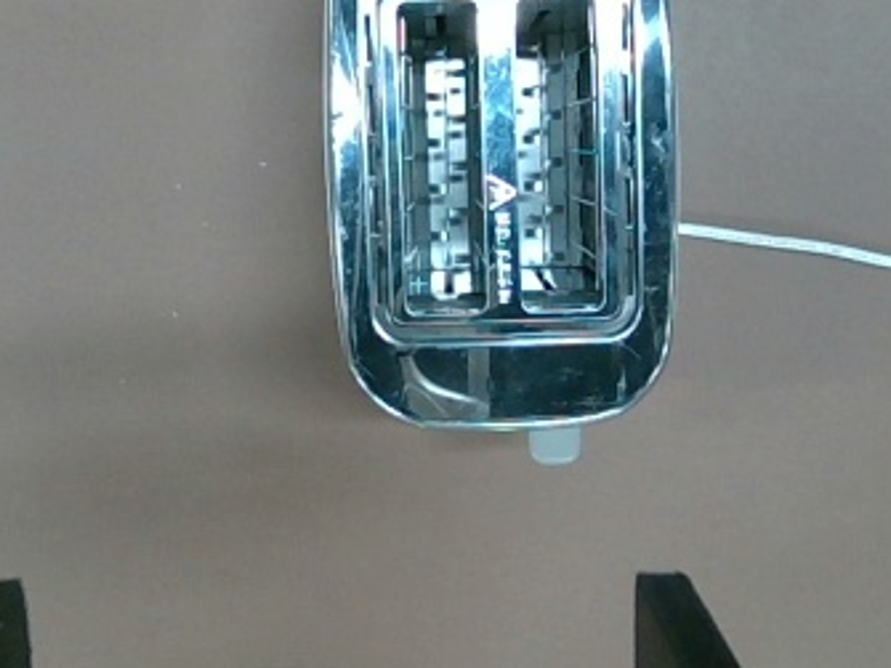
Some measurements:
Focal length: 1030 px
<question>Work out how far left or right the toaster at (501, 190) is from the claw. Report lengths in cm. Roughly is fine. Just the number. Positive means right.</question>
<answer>6</answer>
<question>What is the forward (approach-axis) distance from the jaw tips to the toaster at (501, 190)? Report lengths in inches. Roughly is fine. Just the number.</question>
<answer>12</answer>
